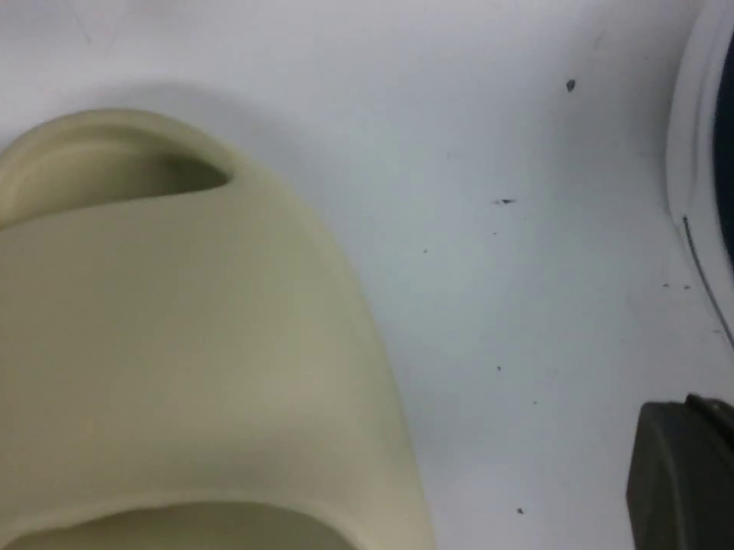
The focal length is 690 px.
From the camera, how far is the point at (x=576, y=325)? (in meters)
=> Depth: 0.226 m.
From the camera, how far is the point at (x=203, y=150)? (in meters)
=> Depth: 0.222 m.
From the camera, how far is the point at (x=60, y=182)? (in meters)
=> Depth: 0.225 m.
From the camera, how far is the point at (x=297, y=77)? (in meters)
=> Depth: 0.249 m.
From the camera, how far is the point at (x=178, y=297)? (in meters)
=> Depth: 0.177 m.
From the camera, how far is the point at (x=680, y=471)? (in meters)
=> Depth: 0.091 m.
